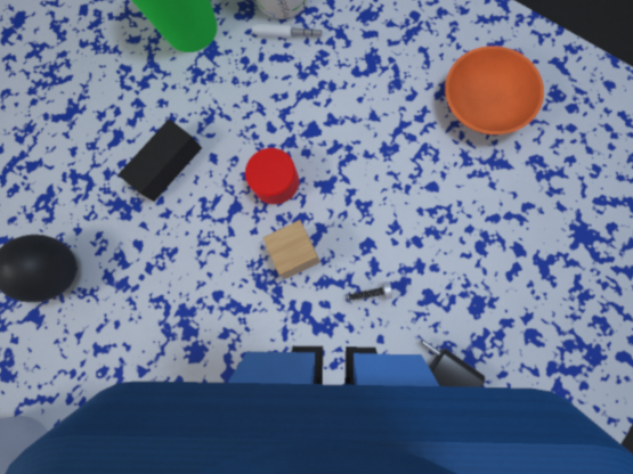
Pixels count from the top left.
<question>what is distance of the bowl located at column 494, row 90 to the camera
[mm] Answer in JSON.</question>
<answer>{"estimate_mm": 350}</answer>
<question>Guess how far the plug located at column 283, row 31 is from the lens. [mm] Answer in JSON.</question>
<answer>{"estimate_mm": 377}</answer>
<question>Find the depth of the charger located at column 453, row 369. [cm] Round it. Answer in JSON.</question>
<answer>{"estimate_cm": 29}</answer>
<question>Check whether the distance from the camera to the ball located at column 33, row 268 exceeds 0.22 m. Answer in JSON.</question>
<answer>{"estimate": true}</answer>
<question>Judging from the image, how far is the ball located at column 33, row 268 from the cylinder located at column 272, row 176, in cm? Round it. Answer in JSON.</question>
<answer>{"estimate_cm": 20}</answer>
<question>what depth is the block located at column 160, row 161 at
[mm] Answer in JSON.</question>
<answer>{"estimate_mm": 344}</answer>
